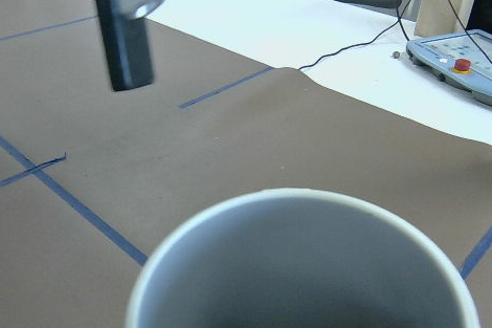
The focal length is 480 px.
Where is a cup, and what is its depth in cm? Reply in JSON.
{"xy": [287, 283], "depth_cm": 15.0}
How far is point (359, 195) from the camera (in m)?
0.505
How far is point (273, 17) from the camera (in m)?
1.287
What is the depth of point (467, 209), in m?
0.488
